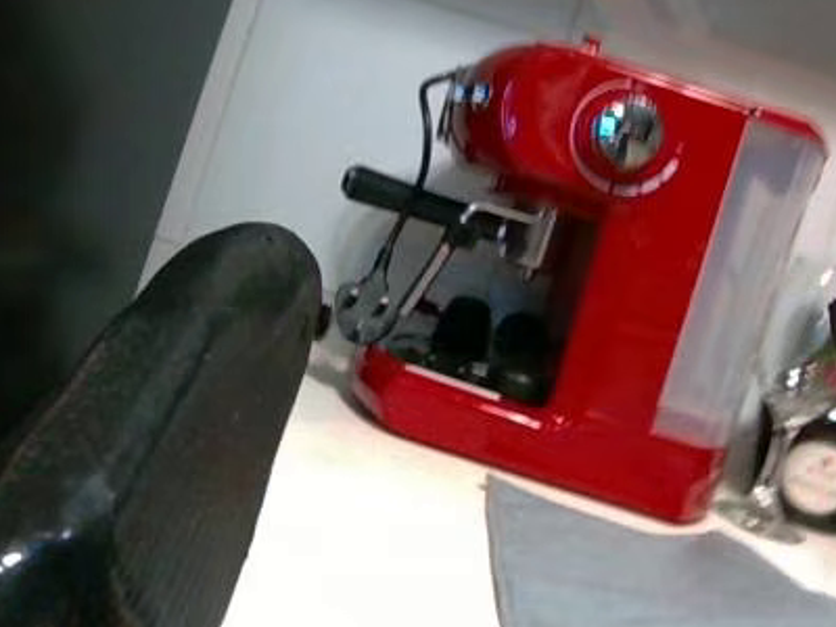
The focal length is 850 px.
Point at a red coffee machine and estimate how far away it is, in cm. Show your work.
Location: (586, 228)
Edges: (341, 186), (765, 328)
Apparent span = √((765 − 341)² + (328 − 186)²) = 447 px
True span ≈ 32.0 cm
Depth = focal length × true span ÷ apparent span = 850 × 32.0 ÷ 447 = 60.9 cm
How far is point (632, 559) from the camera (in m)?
0.429
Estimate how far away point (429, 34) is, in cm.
78.7
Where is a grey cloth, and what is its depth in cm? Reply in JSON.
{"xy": [690, 625], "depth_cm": 34.6}
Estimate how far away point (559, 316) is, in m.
0.595
